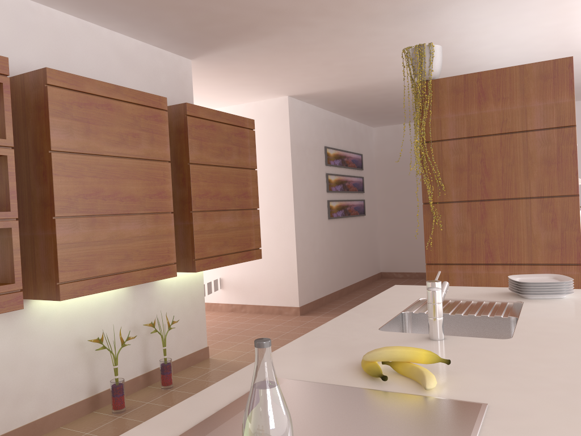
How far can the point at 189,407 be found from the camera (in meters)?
1.06

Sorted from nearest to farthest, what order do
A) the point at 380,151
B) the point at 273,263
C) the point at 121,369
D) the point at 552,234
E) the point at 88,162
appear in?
the point at 88,162 → the point at 552,234 → the point at 121,369 → the point at 273,263 → the point at 380,151

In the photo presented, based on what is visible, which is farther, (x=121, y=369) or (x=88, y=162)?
(x=121, y=369)

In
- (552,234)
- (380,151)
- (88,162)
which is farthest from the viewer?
(380,151)

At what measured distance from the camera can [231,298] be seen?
6.16 metres

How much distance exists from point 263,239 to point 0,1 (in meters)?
3.70

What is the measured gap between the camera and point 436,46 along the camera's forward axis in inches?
127

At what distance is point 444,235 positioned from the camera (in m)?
3.26

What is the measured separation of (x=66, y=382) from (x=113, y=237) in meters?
0.94

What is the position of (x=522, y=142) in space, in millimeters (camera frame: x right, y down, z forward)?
(1398, -456, 3027)

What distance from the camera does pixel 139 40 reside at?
3.67 m

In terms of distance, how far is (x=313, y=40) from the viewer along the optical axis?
3.87m

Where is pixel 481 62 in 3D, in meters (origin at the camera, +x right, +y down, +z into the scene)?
(1.80, -1.46, 4.75)

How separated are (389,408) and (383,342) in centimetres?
51

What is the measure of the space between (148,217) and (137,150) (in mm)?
424

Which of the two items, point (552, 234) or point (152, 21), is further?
point (152, 21)

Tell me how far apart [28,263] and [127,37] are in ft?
5.82

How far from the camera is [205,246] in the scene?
12.0ft

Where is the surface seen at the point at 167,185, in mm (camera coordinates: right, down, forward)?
(-816, -212, 3329)

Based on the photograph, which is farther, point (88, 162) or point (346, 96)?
point (346, 96)

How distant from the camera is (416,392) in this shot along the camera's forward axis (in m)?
1.08

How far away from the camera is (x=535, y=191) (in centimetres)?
300

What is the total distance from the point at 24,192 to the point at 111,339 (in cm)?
117
